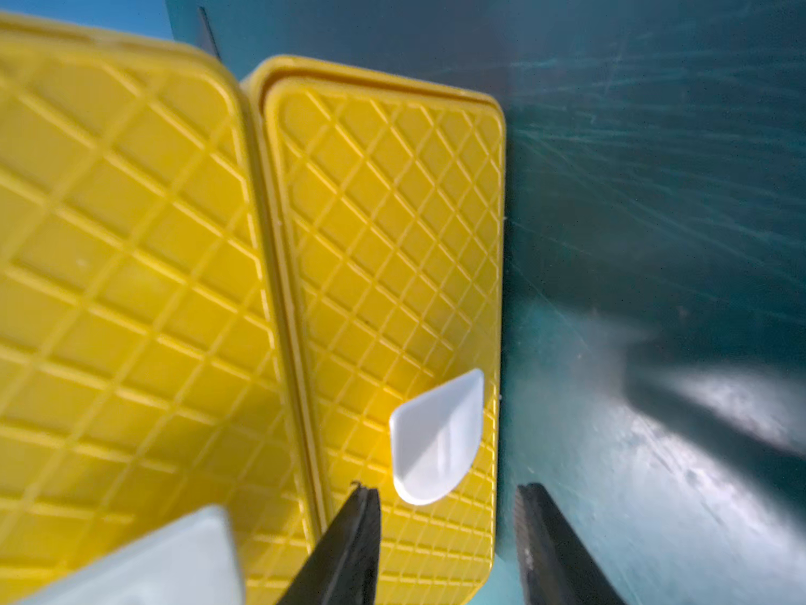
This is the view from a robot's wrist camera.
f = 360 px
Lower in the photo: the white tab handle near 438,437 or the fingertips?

the fingertips

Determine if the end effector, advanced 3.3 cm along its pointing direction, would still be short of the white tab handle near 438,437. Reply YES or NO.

NO

